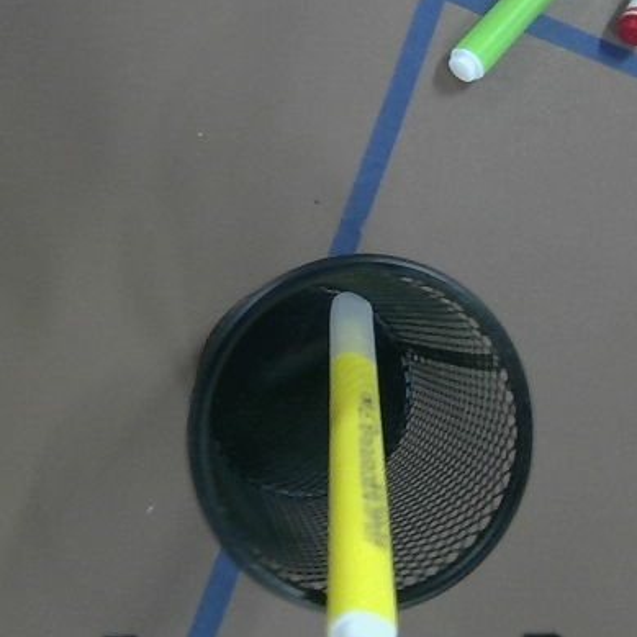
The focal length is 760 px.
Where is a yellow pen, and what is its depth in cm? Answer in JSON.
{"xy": [361, 591], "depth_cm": 15.6}
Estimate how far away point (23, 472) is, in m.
0.275
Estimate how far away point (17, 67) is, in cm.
28.3
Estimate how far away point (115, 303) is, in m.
0.282
